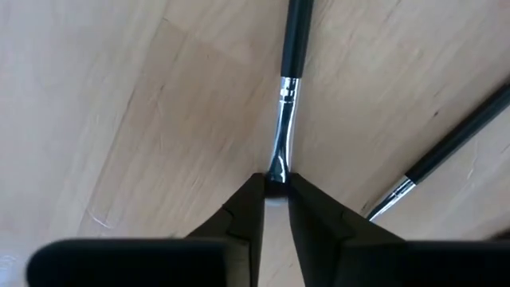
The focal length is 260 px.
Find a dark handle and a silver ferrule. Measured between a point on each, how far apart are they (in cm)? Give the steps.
Dark handle: at (300, 29), depth ≈ 7.1 cm
Silver ferrule: at (279, 171), depth ≈ 9.0 cm
Difference across the image ≈ 4.2 cm
Depth difference = 9.0 - 7.1 = 1.9 cm
Straight-line distance = √(difference across the image² + depth difference²) = √(4.2² + 1.9²) = 4.6 cm
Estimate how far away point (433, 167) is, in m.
0.087
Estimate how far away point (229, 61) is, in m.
0.077
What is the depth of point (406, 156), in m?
0.088
